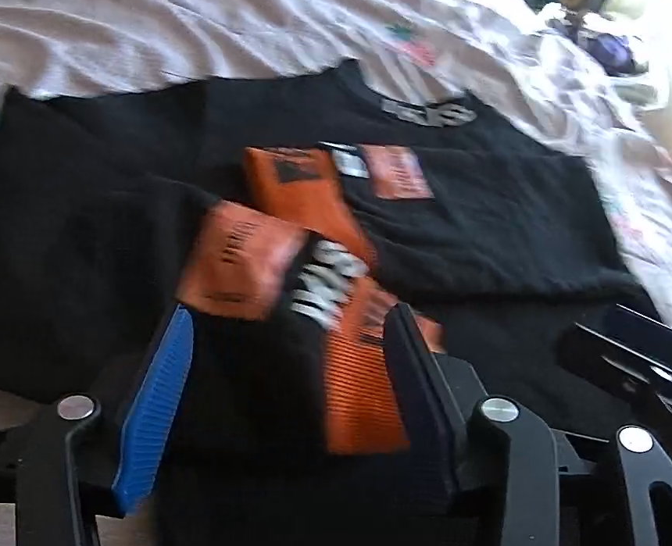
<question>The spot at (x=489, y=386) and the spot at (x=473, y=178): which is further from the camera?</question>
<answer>the spot at (x=473, y=178)</answer>
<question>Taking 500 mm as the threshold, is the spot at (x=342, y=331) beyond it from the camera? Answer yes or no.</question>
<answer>no</answer>
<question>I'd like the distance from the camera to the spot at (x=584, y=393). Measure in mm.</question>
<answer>about 280 mm</answer>
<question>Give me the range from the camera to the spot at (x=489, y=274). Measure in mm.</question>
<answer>about 300 mm</answer>
